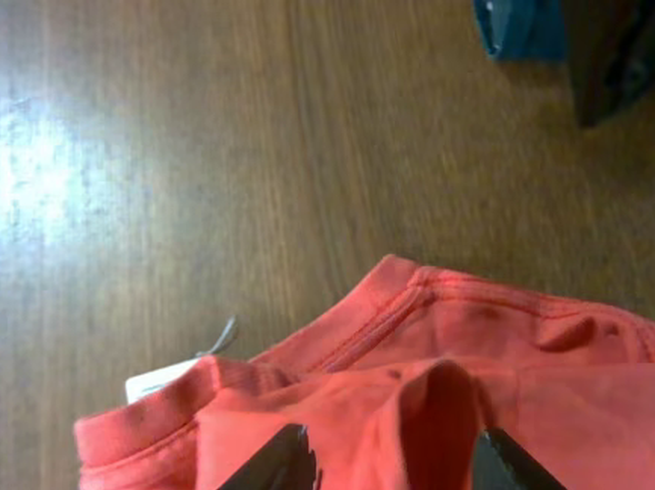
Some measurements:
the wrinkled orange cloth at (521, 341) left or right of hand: right
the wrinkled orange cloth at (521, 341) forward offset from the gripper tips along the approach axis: 78 mm
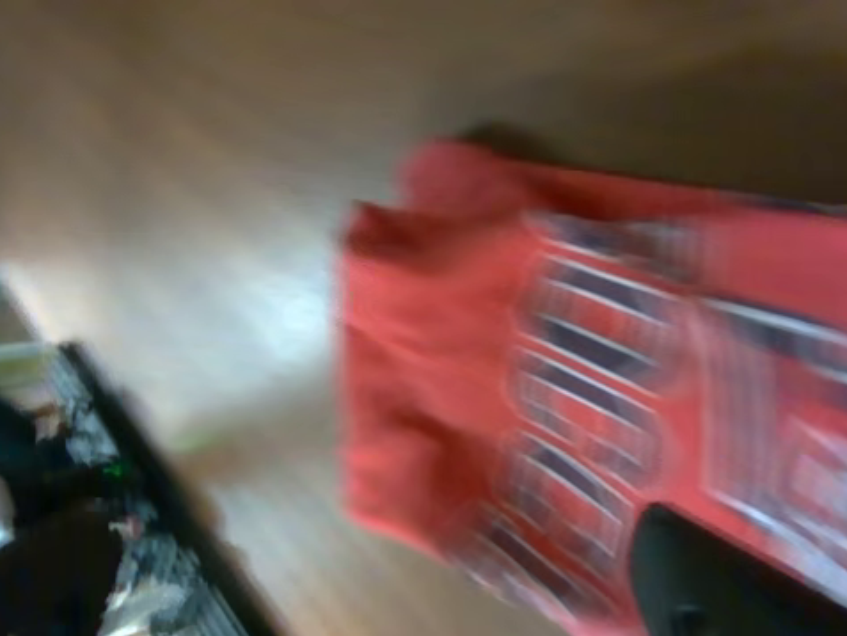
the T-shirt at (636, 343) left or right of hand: right
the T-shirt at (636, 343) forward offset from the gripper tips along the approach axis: 97 mm
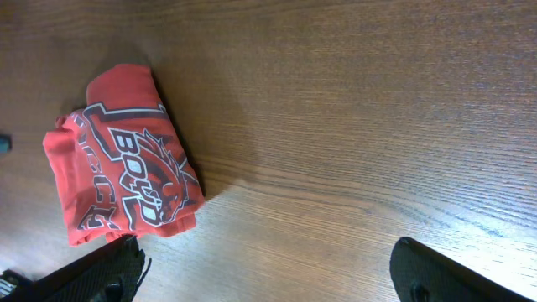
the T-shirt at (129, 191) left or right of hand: left
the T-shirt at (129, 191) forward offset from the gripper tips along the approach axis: 152 mm
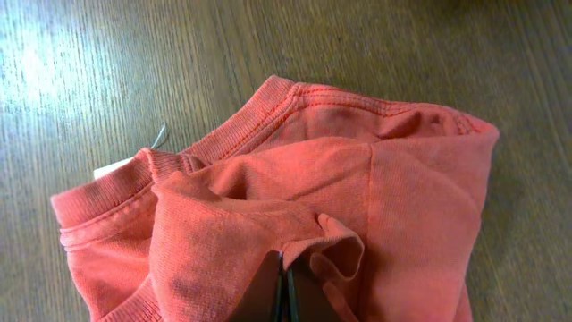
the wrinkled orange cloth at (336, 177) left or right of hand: right
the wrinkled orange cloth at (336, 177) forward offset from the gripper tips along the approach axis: 24 mm
